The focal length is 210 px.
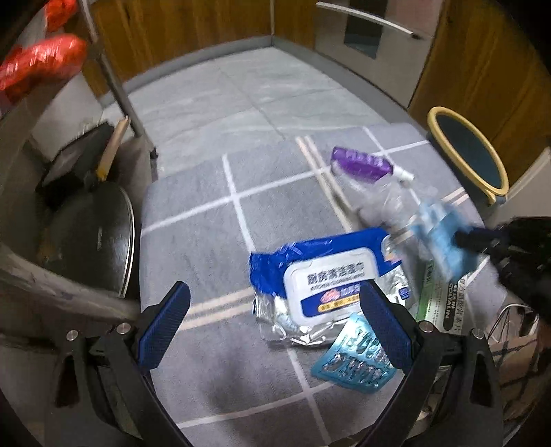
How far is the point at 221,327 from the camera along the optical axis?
19.7cm

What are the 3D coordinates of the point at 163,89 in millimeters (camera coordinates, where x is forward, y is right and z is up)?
(870, -602, 746)

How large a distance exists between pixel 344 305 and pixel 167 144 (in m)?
0.741

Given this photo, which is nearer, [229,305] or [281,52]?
[229,305]

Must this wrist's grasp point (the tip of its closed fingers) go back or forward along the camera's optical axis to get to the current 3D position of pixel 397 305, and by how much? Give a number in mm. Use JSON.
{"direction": "back", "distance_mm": 53}

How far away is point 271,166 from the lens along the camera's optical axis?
286mm

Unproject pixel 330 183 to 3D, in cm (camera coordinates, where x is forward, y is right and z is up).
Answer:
(27.4, 7.8, 5.7)

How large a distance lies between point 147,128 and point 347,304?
3.062 feet

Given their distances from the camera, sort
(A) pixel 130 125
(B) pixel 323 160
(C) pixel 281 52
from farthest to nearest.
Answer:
1. (C) pixel 281 52
2. (A) pixel 130 125
3. (B) pixel 323 160

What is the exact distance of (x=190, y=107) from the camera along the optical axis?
752mm

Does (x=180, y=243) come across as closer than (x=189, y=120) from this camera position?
Yes

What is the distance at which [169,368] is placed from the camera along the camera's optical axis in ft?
0.566

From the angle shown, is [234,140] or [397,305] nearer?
[397,305]

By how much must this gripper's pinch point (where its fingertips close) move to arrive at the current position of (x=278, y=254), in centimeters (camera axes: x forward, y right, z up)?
(8.1, 0.6, 0.5)

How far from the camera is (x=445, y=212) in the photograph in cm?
15.9

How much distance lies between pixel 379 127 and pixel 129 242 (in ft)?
1.481

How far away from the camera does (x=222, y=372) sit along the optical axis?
17.5 cm

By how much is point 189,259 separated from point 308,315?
0.473 feet

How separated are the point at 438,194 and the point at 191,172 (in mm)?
387

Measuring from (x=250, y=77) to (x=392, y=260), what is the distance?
1030mm

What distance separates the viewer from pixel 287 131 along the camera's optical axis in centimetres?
65.0

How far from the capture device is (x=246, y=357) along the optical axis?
0.600ft

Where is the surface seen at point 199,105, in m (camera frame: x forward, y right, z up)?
(0.751, -0.309, 0.504)

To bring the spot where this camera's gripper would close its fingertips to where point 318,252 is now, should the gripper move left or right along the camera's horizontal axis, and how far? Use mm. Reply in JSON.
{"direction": "right", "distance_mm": 46}

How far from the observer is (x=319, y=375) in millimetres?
153

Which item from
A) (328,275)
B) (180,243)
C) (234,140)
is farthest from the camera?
(234,140)

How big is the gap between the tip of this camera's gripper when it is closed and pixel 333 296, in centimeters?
8.6
